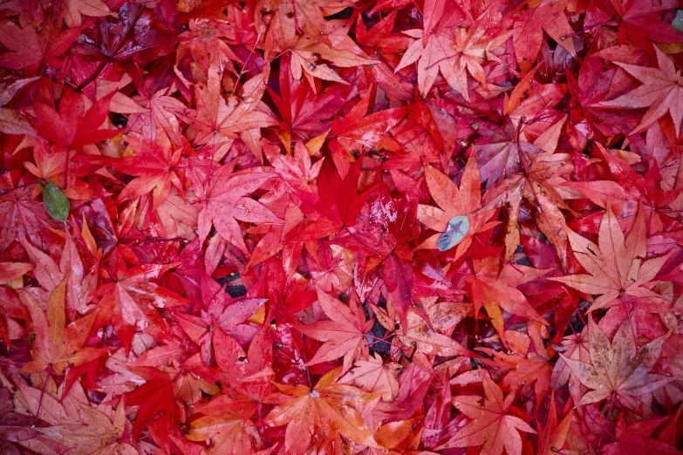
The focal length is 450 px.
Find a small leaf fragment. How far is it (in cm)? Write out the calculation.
Location: (55, 201)
Endpoints: (42, 183), (65, 220)
Size in the image = sqrt((65 - 42)^2 + (220 - 183)^2) = 44 px
Actual size: about 2.8 cm
Distance = focal length * actual size / size in the image = 450 * 2.8 / 44 = 28.6 cm
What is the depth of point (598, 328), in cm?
30.1
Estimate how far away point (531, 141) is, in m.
0.302
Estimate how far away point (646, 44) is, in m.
0.292
